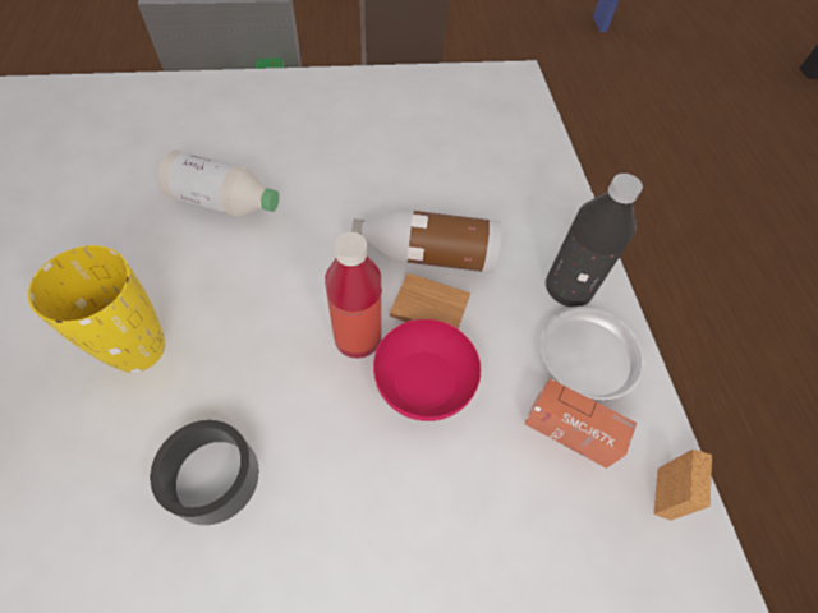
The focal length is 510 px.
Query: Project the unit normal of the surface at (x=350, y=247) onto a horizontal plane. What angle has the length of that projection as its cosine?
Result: 90 degrees
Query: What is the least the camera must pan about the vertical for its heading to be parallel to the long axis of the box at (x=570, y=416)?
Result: 65 degrees
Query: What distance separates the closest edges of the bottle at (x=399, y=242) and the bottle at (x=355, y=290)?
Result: 81 mm
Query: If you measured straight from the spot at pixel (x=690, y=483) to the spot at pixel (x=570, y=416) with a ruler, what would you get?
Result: 121 mm
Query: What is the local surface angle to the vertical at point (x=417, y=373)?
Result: 90 degrees
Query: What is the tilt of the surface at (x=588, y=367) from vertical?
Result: 90 degrees
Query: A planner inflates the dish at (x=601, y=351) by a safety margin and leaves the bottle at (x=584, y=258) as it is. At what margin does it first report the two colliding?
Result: 10 mm
